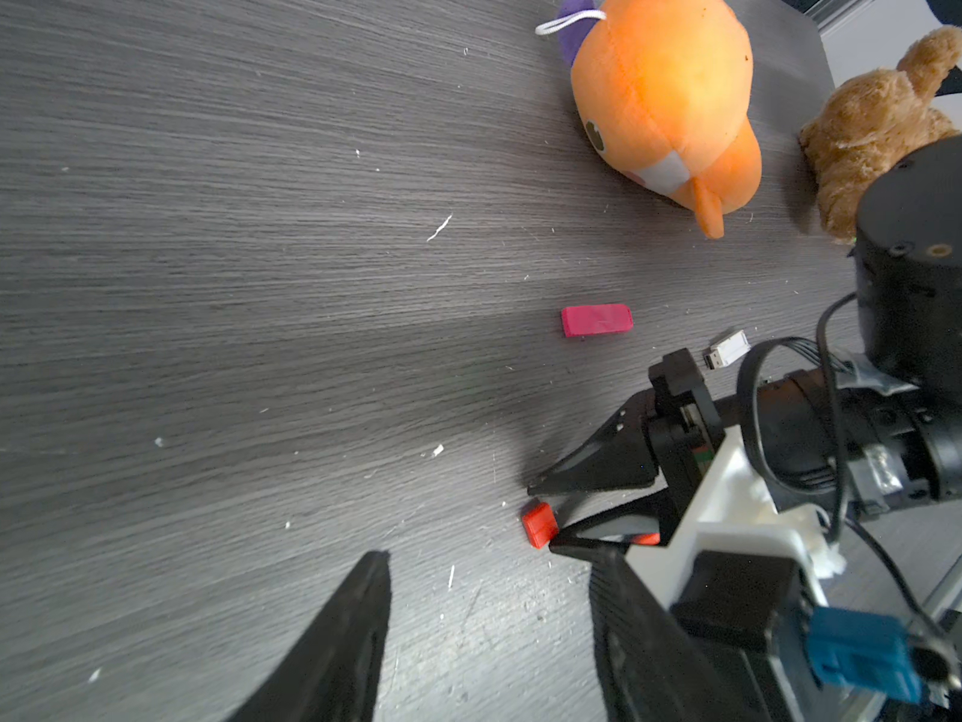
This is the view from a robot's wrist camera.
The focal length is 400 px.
Current distance from fingertips to the black cylindrical motor housing at (951, 254)?
140 millimeters

